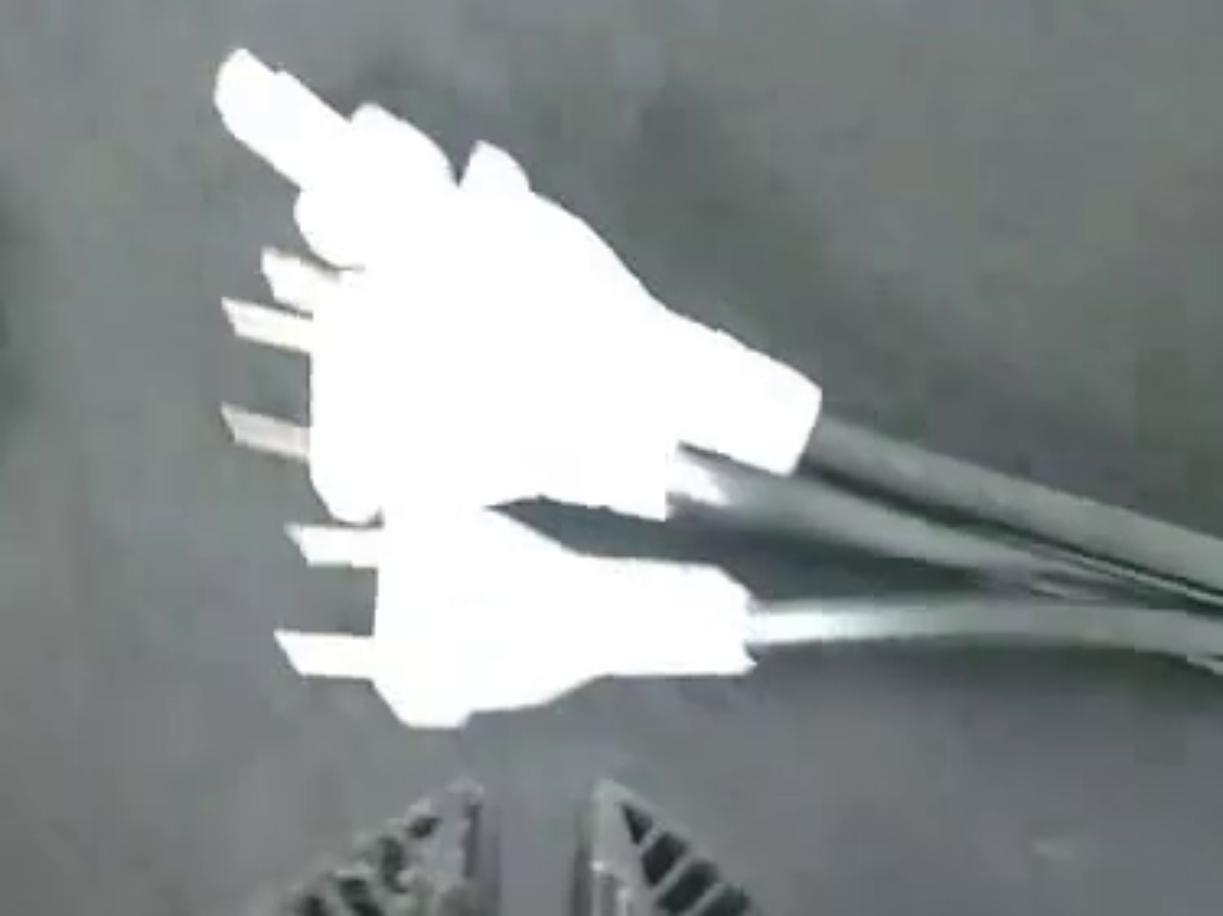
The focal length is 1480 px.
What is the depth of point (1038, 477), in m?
0.168
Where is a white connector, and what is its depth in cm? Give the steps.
Pixel: (494, 620)
Edges: (508, 520), (518, 705)
Size in pixels = sqrt((518 - 508)^2 + (705 - 520)^2) = 185 px
True size: about 2.1 cm
Distance from the camera = focal length * true size / size in pixels = 1480 * 2.1 / 185 = 16.8 cm
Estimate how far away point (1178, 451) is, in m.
0.166
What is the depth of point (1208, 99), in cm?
15.9
